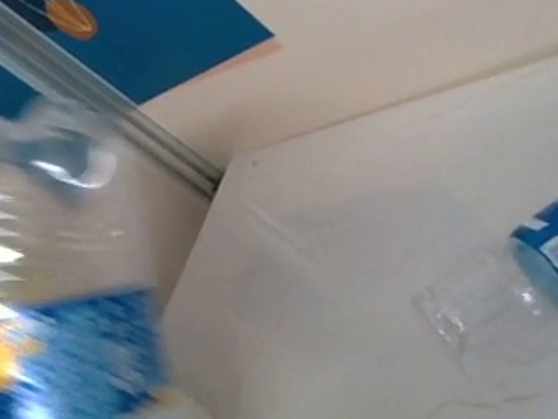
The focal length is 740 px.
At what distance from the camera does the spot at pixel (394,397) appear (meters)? I'd estimate 0.528m.
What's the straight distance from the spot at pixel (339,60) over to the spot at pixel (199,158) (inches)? Straight line: 11.6in.
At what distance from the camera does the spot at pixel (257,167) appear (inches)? 33.9in, roughly.
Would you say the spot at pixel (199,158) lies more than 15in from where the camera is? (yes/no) Yes.
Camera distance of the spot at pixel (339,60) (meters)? 0.701m from the camera.
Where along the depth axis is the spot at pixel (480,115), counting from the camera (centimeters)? Somewhere near 63.4cm.
